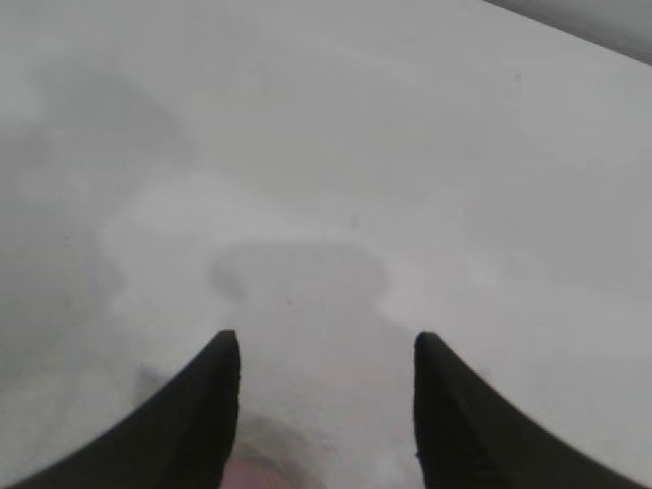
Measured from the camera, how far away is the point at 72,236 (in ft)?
0.79

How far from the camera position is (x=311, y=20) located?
0.876 feet

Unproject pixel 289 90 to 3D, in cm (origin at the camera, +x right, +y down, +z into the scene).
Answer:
(-2.0, -7.1, 25.9)

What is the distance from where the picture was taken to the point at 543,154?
0.852ft

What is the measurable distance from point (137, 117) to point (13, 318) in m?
0.11

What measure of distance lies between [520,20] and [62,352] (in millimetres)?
272

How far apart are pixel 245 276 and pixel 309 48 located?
0.390 feet

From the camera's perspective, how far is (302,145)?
254mm

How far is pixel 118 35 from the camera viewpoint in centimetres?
26.0

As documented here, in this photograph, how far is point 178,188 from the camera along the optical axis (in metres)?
0.25

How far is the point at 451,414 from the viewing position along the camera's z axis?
3.65 inches

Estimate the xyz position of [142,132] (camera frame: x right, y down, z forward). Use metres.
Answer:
(-0.089, -0.048, 0.251)

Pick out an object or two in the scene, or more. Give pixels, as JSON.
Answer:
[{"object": "peach", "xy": [266, 476]}]

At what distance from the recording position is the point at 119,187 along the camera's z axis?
245mm

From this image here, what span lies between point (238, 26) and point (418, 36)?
9.1cm
